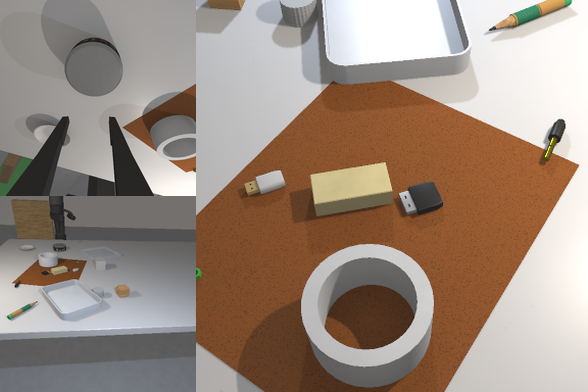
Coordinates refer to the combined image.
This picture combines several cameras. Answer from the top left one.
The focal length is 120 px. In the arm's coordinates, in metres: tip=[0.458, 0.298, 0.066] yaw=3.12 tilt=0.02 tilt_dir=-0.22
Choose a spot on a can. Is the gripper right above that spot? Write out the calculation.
Can: pixel (94, 67)
Where the gripper would land: (94, 78)
Error right in the picture: about 0.000 m
Error up in the picture: about 0.017 m
Picture right, in the arm's axes = (cos(yaw), sin(yaw)) = (cos(3.12), sin(3.12)) = (-1.000, 0.022)
Picture up, in the arm's axes = (-sin(yaw), cos(yaw)) = (-0.022, -1.000)
Move = error right * picture right + error up * picture up = 0.000 * (-1.000, 0.022) + 0.017 * (-0.022, -1.000) = (0.000, -0.017) m
Goal = tip + move = (0.458, 0.298) + (0.000, -0.017) = (0.458, 0.281) m
Length of the move = sqrt(0.000^2 + (-0.017)^2) = 0.017 m
Lined up (within 0.02 m)? 0.017 < 0.02, so yes
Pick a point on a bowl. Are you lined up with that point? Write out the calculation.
Bowl: pixel (45, 133)
Where the gripper would land: (94, 78)
Error right in the picture: about -0.132 m
Error up in the picture: about -0.178 m
Picture right, in the arm's axes = (cos(yaw), sin(yaw)) = (cos(3.12), sin(3.12)) = (-1.000, 0.022)
Picture up, in the arm's axes = (-sin(yaw), cos(yaw)) = (-0.022, -1.000)
Move = error right * picture right + error up * picture up = -0.132 * (-1.000, 0.022) + (-0.178) * (-0.022, -1.000) = (0.136, 0.175) m
Goal = tip + move = (0.458, 0.298) + (0.136, 0.175) = (0.594, 0.473) m
Length of the move = sqrt(0.136^2 + 0.175^2) = 0.222 m
Lined up (within 0.02 m)? 0.222 >= 0.02, so no
